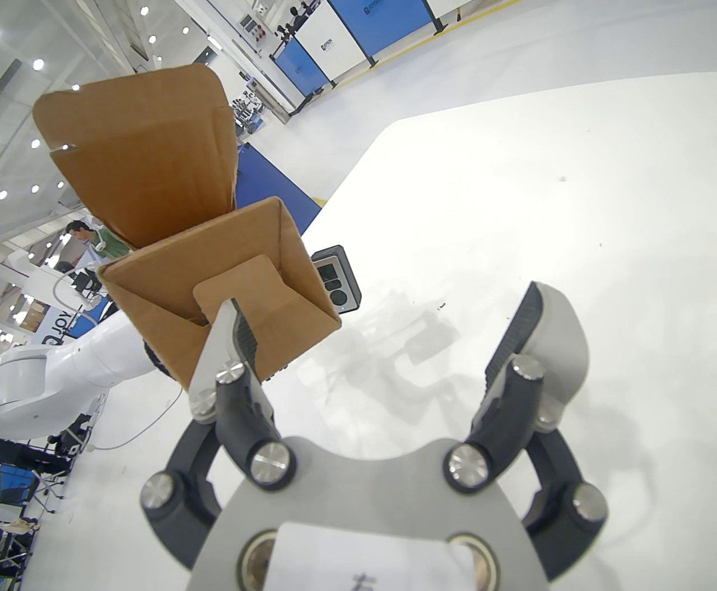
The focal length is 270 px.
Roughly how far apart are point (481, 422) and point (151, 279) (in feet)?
0.44

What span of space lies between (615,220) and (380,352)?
286 millimetres

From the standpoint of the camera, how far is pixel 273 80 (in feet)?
16.70

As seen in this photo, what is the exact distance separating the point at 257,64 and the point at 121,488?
6529 millimetres

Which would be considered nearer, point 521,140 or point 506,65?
point 521,140

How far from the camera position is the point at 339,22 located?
3788mm

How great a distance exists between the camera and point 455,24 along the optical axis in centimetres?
291.9

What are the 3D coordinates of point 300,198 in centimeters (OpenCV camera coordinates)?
(-34.5, -46.3, 145.9)

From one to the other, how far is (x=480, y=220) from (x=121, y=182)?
365 mm

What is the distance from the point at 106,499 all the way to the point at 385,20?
6253 millimetres

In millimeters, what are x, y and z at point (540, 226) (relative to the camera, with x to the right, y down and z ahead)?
(200, -65, 305)

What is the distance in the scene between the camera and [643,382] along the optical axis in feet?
0.62

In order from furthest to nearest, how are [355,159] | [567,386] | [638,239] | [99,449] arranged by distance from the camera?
[99,449], [355,159], [638,239], [567,386]

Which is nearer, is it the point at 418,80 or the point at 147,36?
the point at 418,80

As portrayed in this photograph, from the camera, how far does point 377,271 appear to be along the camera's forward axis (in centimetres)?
43.4

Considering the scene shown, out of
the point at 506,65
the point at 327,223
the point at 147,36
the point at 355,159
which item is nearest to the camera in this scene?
the point at 327,223

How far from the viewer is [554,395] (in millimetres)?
74

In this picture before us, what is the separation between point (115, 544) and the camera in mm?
1779

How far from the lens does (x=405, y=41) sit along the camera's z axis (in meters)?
3.70

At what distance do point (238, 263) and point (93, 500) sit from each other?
4.05 meters

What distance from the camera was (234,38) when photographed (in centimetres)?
449.7

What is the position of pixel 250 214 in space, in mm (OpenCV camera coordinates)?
(-56, -34, 130)

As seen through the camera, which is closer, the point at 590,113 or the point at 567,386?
the point at 567,386
